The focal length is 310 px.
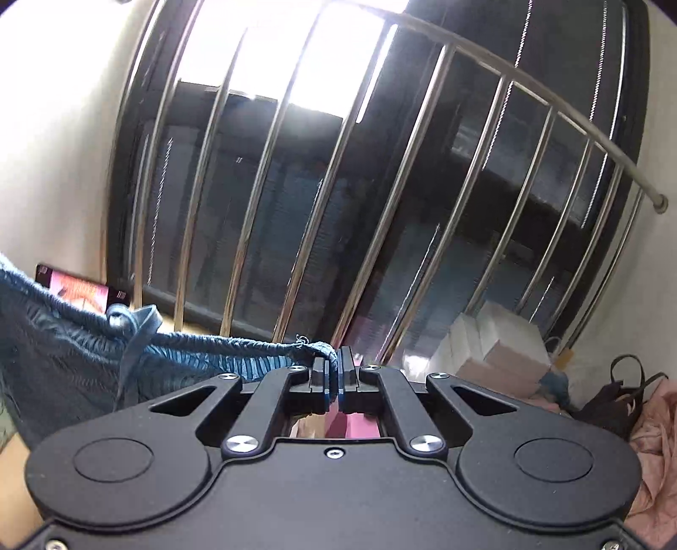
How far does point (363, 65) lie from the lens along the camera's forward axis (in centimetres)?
51.0

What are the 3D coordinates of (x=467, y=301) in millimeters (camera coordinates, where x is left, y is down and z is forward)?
(-293, 59, 651)

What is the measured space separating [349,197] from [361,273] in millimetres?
154

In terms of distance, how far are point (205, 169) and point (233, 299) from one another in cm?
29.2

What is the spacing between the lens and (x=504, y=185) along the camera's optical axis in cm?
57.2

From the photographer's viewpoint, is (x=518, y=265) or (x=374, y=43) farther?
(x=518, y=265)

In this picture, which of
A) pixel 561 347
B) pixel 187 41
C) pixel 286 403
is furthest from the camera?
pixel 561 347

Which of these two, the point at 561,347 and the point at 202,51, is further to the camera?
the point at 561,347

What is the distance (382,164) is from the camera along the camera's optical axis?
1.911 feet

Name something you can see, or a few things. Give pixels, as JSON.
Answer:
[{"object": "black bag", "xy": [614, 402]}, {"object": "garment", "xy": [85, 356]}]

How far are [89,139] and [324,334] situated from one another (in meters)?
0.803

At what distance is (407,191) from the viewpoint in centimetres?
59.6

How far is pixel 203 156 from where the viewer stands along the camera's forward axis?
565 mm

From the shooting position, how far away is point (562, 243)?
0.619 metres

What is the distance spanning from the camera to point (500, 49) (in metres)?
0.508

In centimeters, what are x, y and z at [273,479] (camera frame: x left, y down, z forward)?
(1.1, 3.6, 4.6)

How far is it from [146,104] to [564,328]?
122.0 centimetres

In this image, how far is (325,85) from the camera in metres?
0.533
